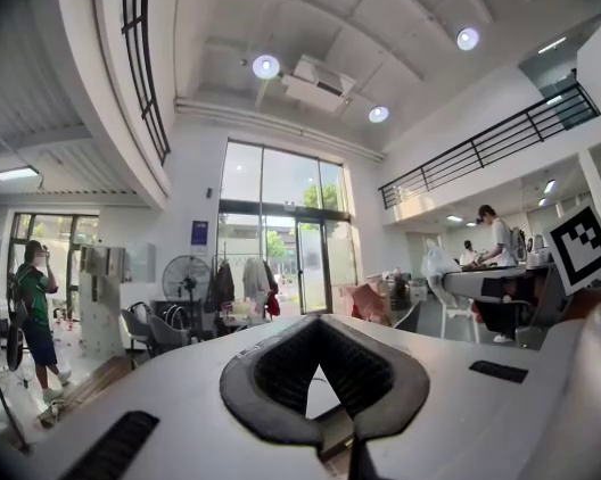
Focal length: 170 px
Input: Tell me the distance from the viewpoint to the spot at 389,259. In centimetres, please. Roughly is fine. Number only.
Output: 517
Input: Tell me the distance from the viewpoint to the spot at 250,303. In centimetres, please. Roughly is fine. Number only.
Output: 303
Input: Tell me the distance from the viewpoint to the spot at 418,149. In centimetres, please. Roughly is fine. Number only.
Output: 422
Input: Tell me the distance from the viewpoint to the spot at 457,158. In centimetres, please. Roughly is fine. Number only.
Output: 329
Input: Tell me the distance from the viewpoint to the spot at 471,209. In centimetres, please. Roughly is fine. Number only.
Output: 393
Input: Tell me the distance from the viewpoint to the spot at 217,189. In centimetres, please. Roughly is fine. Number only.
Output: 356
